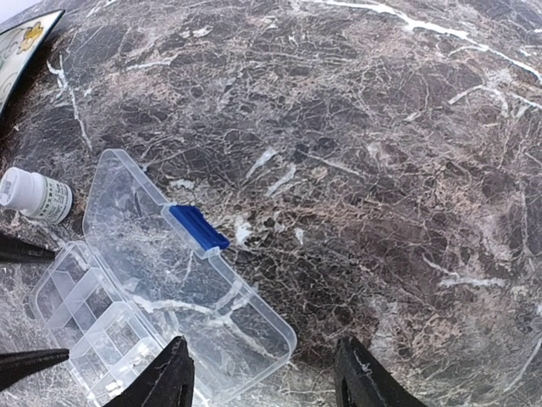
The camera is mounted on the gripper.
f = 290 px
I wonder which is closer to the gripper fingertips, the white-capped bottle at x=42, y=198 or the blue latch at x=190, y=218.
blue latch
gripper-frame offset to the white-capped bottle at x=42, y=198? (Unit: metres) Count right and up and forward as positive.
[-0.141, 0.027, 0.072]
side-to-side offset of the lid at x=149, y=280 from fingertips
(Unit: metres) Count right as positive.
-0.066
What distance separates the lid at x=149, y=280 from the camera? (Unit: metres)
0.155
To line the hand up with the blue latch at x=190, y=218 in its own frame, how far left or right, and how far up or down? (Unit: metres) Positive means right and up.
[-0.031, 0.031]
